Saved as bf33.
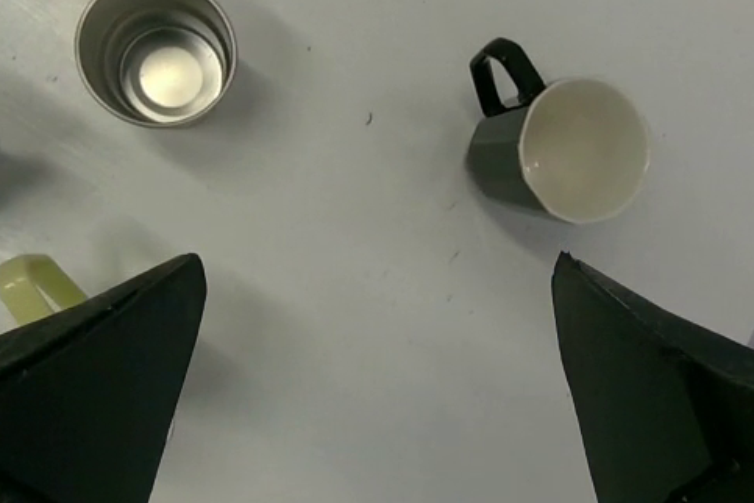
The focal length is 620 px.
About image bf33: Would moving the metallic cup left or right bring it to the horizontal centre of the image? Right.
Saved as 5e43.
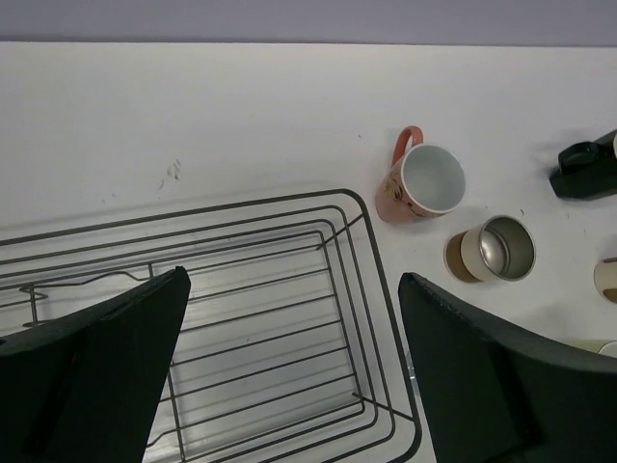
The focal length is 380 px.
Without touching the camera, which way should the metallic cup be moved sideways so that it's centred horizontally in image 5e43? Left.
